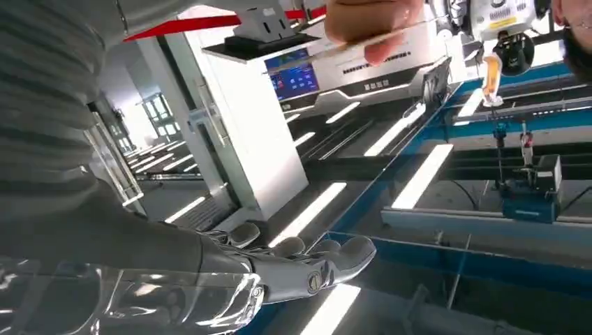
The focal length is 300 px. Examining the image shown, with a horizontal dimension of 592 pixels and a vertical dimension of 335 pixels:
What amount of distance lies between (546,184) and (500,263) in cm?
53.4

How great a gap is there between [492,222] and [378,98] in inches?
235.63

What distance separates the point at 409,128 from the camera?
4.750m

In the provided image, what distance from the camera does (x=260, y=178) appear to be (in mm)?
3682

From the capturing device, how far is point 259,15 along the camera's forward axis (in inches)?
50.37

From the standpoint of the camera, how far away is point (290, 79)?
8726 millimetres

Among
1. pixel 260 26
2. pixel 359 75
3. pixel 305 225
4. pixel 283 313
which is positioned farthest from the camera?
pixel 359 75

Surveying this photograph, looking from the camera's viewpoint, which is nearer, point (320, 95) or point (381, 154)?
point (381, 154)

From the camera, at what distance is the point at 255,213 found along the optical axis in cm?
379.7

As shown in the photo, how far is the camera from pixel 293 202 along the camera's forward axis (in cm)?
411.1

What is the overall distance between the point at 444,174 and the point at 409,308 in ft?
5.885

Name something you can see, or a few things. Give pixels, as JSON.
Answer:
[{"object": "card", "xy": [349, 45]}]

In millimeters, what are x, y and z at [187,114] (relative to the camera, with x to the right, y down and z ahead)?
(-1400, -707, 3858)

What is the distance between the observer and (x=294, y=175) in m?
4.147

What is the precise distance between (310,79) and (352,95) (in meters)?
1.334

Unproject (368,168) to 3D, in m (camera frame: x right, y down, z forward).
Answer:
(1.019, -0.020, 4.299)

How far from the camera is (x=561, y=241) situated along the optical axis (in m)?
1.851

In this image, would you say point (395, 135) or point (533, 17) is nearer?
point (533, 17)
